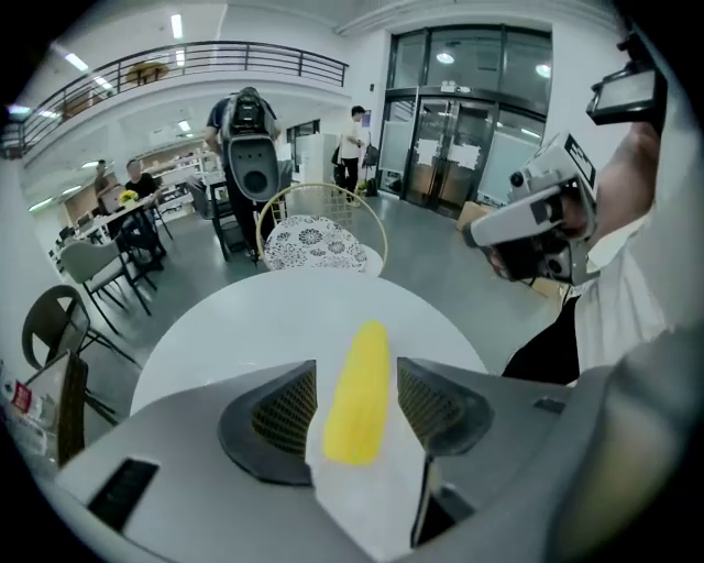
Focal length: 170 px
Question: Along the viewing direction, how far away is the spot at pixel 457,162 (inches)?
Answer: Approximately 107.5 inches

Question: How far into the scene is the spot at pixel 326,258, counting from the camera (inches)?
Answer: Approximately 26.3 inches

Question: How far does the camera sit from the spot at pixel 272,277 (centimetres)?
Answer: Approximately 30.6 centimetres

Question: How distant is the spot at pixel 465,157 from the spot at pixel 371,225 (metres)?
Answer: Approximately 2.644 metres

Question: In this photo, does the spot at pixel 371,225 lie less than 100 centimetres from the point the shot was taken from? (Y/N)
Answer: N

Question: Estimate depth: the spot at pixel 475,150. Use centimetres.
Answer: Approximately 235.4 centimetres

